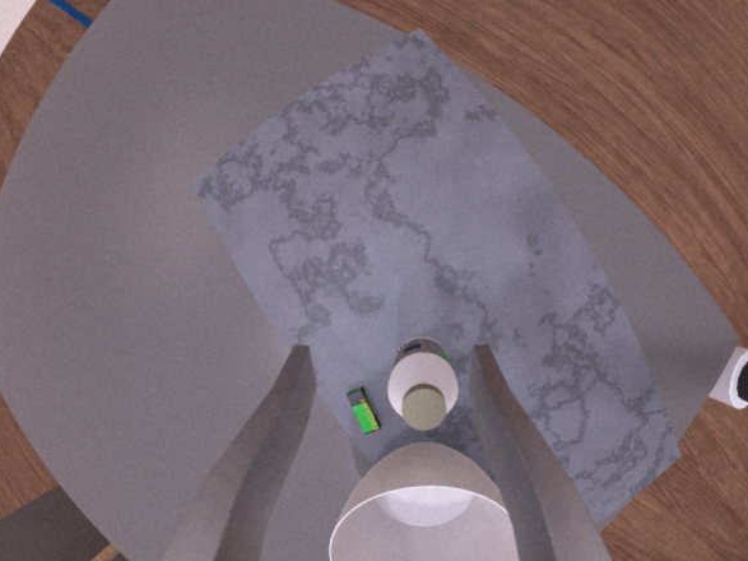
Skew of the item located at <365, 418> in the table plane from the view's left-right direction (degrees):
67
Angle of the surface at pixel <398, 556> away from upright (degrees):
13
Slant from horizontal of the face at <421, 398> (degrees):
0
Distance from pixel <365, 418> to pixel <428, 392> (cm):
16.6
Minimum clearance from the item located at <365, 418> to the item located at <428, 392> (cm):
4.2
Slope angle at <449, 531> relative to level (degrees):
71
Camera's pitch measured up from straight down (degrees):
7
